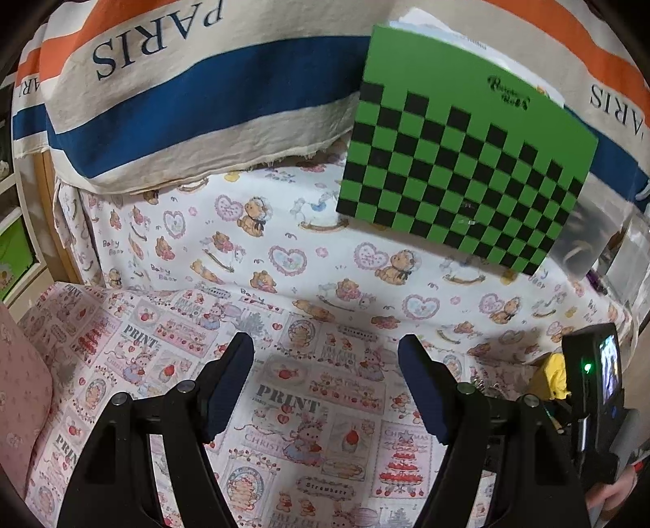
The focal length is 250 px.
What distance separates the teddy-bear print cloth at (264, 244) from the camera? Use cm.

about 22.3 cm

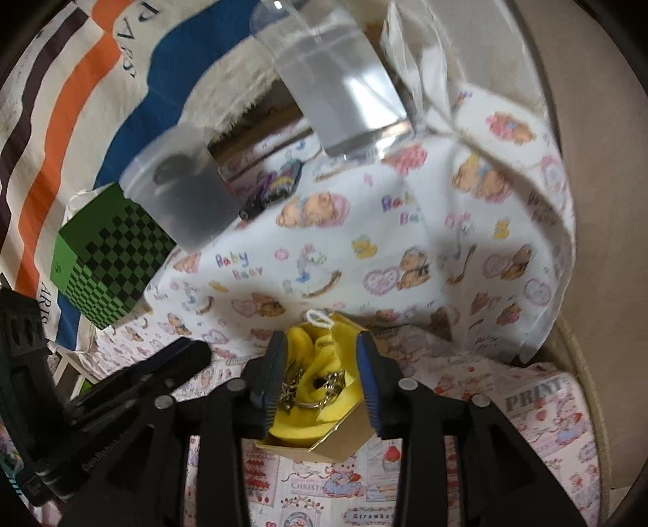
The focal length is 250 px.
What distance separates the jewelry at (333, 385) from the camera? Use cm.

about 18.1 cm

